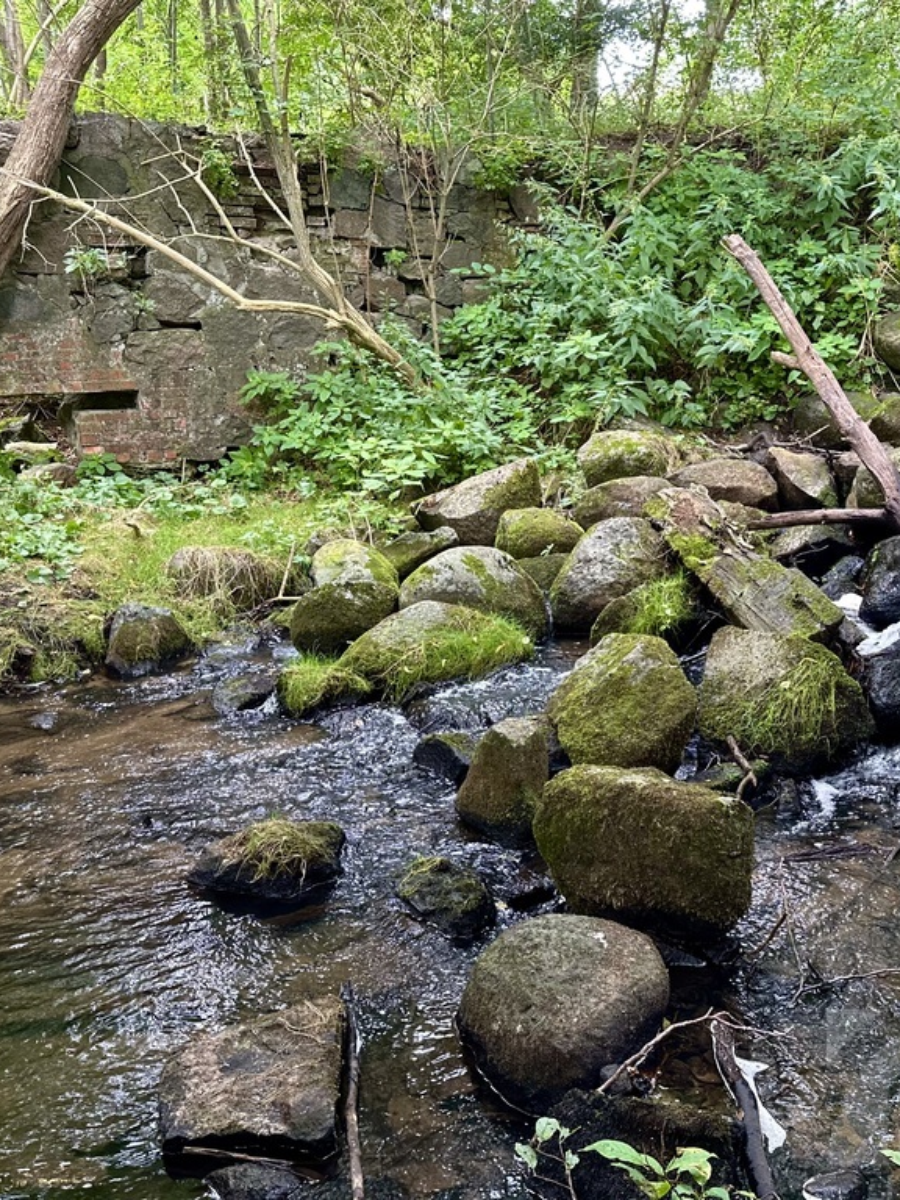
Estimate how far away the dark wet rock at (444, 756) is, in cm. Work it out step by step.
Edges: (418, 742), (470, 767)
True size ≈ 27.5 cm
Apparent size = √((470 − 418)² + (767 − 742)²) = 58 px
Focal length ≈ 970 px
Distance = focal length × true size / apparent size = 970 × 27.5 / 58 = 459.9 cm
